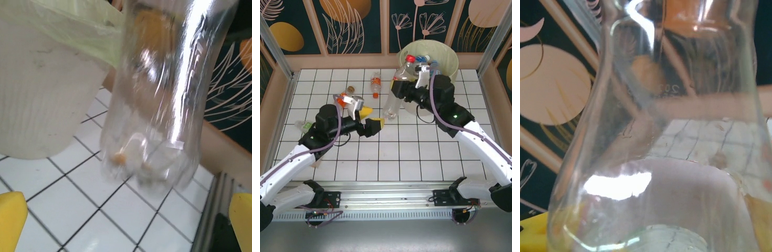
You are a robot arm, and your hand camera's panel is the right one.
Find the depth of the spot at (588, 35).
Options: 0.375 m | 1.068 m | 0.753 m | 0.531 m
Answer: 0.753 m
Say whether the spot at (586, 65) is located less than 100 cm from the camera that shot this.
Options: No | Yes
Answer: Yes
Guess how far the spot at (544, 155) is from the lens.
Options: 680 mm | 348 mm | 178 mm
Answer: 680 mm
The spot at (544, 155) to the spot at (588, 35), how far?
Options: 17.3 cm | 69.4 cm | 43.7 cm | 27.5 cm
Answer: 43.7 cm
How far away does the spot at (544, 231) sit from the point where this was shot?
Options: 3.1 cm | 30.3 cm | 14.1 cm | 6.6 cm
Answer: 6.6 cm
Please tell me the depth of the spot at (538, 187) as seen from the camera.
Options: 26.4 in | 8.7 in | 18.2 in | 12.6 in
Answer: 26.4 in
